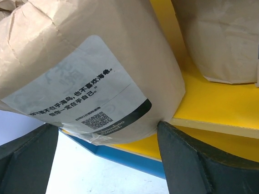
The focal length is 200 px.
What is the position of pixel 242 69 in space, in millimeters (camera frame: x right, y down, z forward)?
(70, -17, 130)

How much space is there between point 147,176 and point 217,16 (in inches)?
14.70

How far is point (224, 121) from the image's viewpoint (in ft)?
0.447

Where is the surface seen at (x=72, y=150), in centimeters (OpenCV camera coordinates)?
(-16.1, 15.2, 54.8)

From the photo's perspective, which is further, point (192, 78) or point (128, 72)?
point (192, 78)

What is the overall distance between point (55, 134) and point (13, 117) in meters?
0.592

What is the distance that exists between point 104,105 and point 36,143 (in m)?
0.042

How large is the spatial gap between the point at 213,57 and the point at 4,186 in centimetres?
13.5

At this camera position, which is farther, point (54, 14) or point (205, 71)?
point (205, 71)

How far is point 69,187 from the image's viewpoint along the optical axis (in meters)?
0.481

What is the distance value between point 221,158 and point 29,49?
3.41 inches

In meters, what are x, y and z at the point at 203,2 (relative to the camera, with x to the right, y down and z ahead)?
(0.039, -0.050, 0.108)

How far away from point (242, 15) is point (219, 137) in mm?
195

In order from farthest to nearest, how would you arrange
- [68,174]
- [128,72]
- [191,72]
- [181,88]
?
[68,174], [191,72], [181,88], [128,72]

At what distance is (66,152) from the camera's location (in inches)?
21.72

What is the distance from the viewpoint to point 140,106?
11.9 centimetres

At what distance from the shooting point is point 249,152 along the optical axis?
24.0 cm

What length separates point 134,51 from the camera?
0.318 ft

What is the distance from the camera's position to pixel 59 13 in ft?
0.233

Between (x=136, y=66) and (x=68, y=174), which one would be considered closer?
(x=136, y=66)

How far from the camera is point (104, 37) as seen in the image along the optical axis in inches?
3.24

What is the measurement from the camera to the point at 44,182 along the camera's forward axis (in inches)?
4.49

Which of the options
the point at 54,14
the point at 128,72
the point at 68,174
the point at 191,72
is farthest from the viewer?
the point at 68,174
